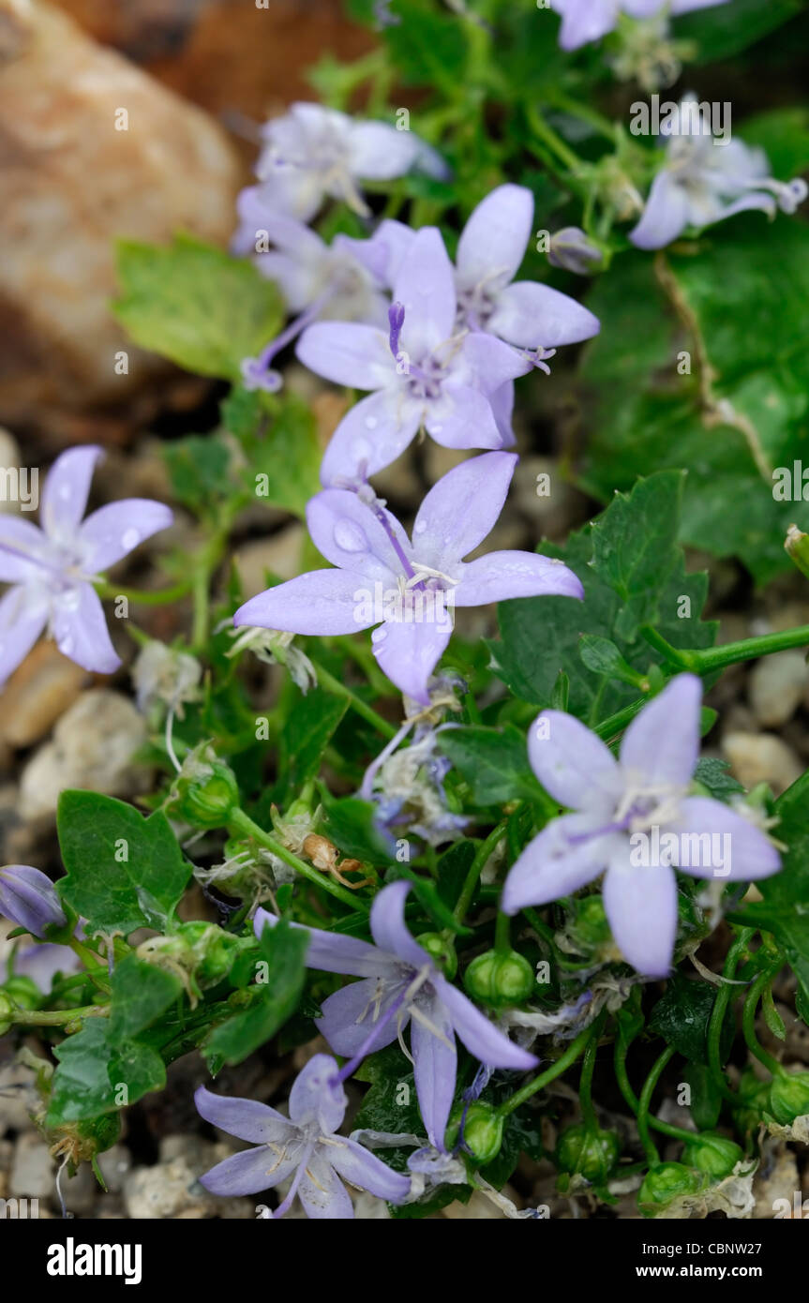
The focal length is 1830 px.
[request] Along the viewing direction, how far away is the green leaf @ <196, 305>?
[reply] about 224 mm
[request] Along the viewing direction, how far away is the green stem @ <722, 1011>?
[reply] about 159 mm
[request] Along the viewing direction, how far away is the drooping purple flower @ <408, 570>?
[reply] about 158 mm
